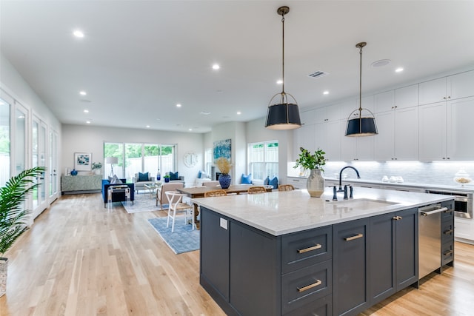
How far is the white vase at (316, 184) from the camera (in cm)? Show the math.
Endpoints: (315, 168), (315, 197)
True span ≈ 34.4 cm
Span in the image = 197 − 168 = 29 px
Focal length ≈ 240 px
Depth = focal length × true span ÷ span in the image = 240 × 34.4 ÷ 29 = 284.7 cm
